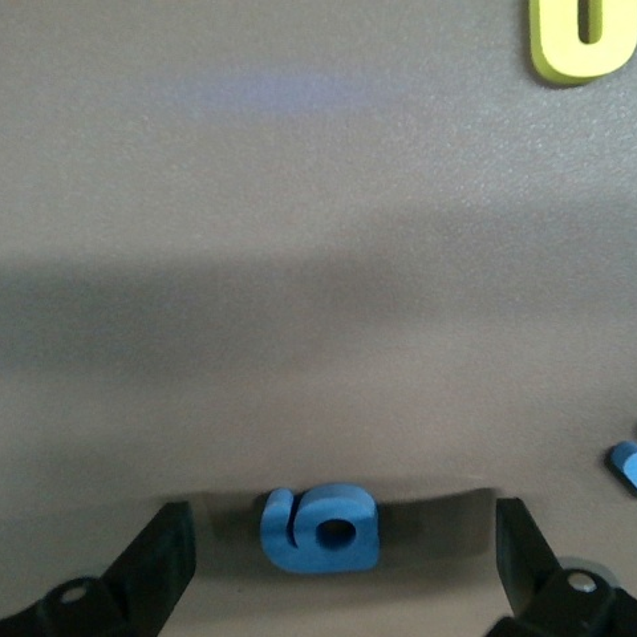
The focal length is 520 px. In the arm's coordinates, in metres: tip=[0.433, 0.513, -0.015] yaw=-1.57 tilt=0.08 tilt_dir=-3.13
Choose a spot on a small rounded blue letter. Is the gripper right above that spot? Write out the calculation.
Small rounded blue letter: pixel (321, 532)
Going straight down, the gripper lands at: (345, 507)
Offset right in the image ≈ -0.006 m
Offset up in the image ≈ 0.002 m
Image right, in the arm's axes = (cos(yaw), sin(yaw)) = (cos(-1.57), sin(-1.57)) = (0.001, -1.000)
Image up, in the arm's axes = (-sin(yaw), cos(yaw)) = (1.000, 0.001)
Move = offset right × image right + offset up × image up = -0.006 × (0.001, -1.000) + 0.002 × (1.000, 0.001) = (0.002, 0.006) m
Goal = tip + move = (0.433, 0.513) + (0.002, 0.006) = (0.435, 0.519) m
Distance to move = √(0.002² + 0.006²) = 0.006 m
Lined up (within 0.02 m)? 0.006 < 0.02, so yes
